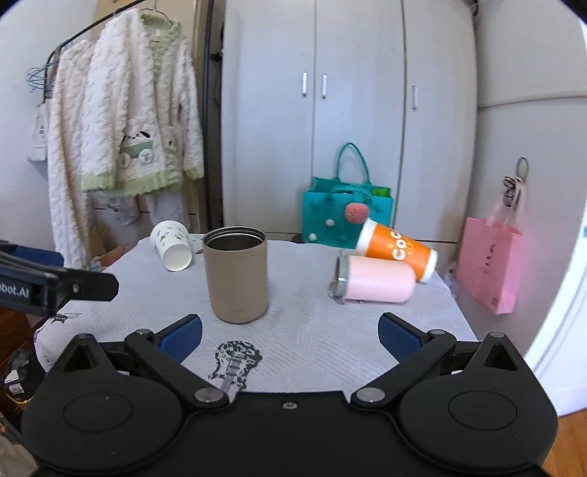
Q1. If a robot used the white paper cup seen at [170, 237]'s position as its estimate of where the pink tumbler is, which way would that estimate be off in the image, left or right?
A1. Left.

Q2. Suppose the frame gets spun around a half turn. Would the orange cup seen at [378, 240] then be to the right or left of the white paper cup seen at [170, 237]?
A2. Left.

